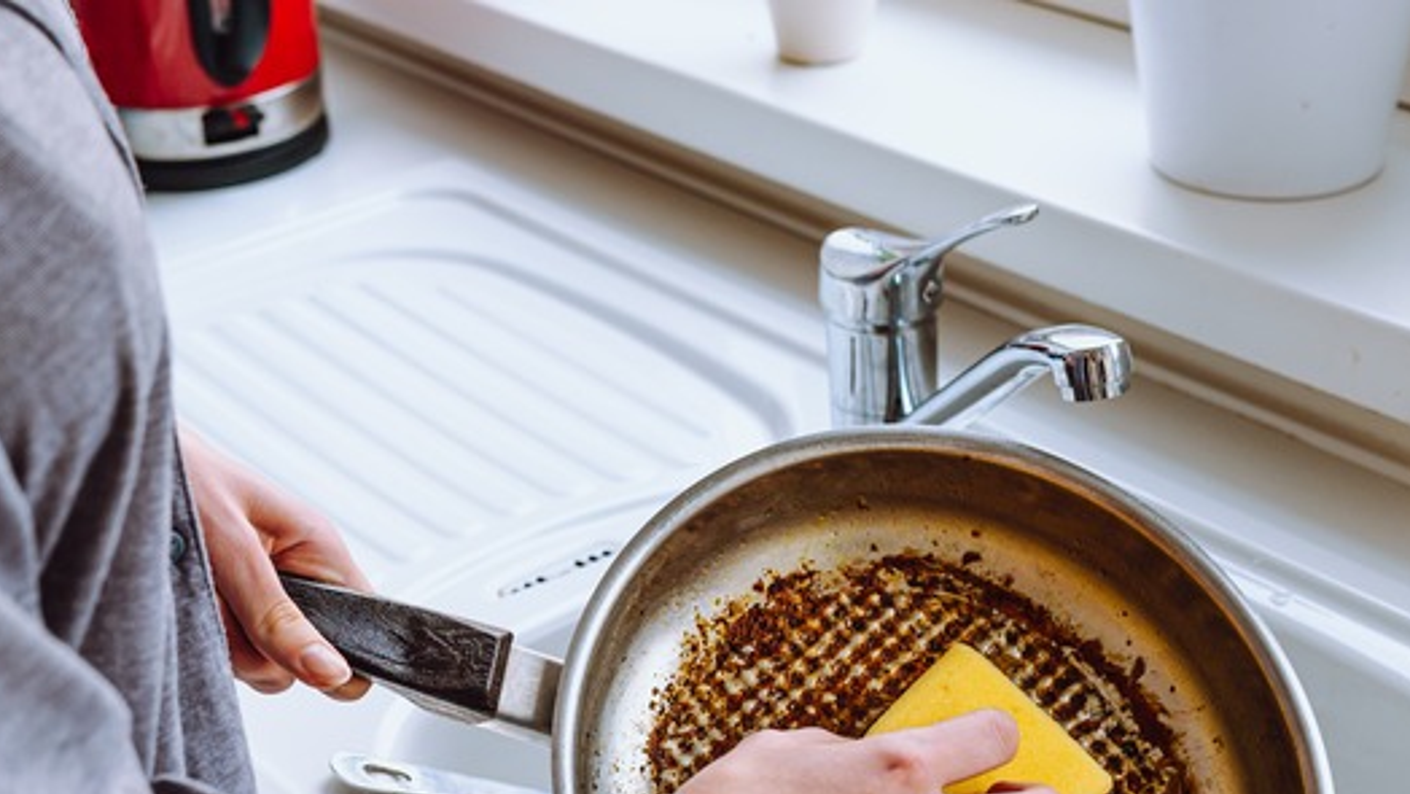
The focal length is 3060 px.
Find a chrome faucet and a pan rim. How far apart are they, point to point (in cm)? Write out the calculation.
Chrome faucet: at (908, 335), depth ~ 126.0 cm
Pan rim: at (1241, 636), depth ~ 104.9 cm
Difference across the image ~ 14.5 cm
Depth difference = 126.0 - 104.9 = 21.1 cm
Distance = sqrt(difference across the image**2 + depth difference**2) = sqrt(14.5**2 + 21.1**2) = 25.6 cm
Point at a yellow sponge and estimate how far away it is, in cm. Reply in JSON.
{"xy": [1037, 733], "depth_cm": 105.0}
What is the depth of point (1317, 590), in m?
1.237
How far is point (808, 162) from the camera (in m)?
1.501
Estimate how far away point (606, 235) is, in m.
1.608
